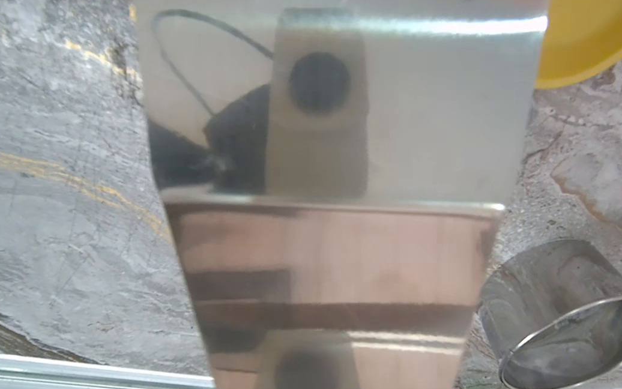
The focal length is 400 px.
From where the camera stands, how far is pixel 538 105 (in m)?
0.149

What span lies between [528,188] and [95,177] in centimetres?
17.3

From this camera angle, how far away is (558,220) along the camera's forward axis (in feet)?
0.596

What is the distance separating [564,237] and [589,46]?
91 millimetres

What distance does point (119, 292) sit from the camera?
183mm

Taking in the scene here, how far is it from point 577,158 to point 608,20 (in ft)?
0.172

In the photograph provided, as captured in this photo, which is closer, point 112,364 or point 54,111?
point 54,111

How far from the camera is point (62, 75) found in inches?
5.20

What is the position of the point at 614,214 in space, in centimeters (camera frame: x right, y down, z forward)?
(14.6, 0.9, 18.3)

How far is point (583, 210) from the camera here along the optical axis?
7.09 inches

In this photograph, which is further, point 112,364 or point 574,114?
point 112,364

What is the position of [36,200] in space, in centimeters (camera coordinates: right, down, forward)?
(-9.9, 0.3, 15.5)

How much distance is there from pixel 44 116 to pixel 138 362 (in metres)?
0.127

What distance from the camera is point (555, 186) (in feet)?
0.561

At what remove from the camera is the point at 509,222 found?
0.589ft

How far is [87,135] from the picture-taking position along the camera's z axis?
143mm

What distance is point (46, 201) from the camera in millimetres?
155

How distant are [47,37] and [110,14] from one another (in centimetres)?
2.0

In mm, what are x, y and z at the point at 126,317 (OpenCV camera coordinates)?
(-86, 55, 192)
